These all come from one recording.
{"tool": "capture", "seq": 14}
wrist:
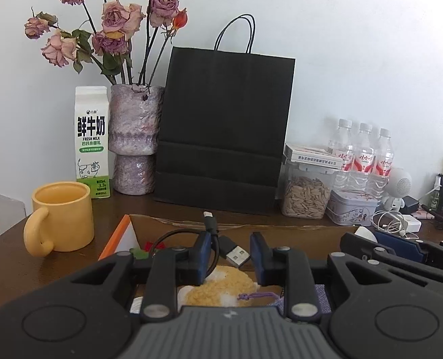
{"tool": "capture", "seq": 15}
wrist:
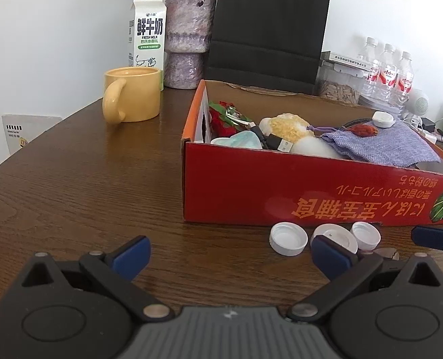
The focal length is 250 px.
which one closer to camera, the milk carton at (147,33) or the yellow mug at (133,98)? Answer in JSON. {"value": "yellow mug"}
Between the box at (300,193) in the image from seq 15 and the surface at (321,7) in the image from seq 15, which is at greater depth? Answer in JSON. {"value": "surface at (321,7) in the image from seq 15"}
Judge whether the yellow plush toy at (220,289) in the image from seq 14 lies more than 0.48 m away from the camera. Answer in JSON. {"value": false}
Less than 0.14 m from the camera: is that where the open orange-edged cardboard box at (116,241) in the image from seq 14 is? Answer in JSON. {"value": false}
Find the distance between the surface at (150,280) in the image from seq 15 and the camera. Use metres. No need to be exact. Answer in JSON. {"value_m": 0.15}
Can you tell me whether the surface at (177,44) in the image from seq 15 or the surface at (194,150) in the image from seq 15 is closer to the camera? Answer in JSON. {"value": "surface at (194,150) in the image from seq 15"}
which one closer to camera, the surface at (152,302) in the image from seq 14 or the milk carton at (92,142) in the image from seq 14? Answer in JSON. {"value": "surface at (152,302) in the image from seq 14"}
